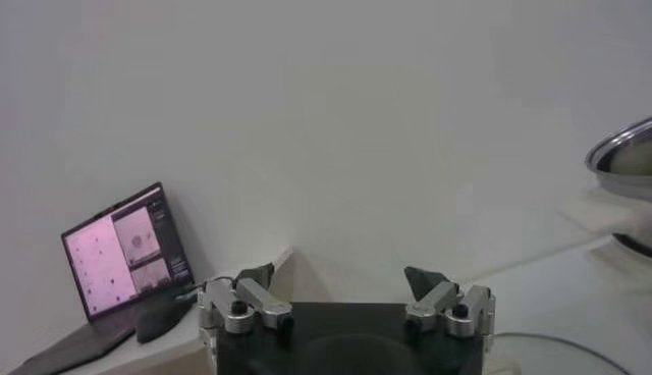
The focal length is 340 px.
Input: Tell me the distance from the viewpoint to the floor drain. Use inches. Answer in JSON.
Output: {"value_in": null}
Input: Determine the distance from the spot at pixel (102, 357) to the laptop at pixel (127, 260). Use inches. Answer in JSON.
Output: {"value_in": 13.8}
Input: At what distance from the camera does the spot at pixel (518, 220) appear? Use inches. Answer in JSON.
Output: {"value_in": 24.2}
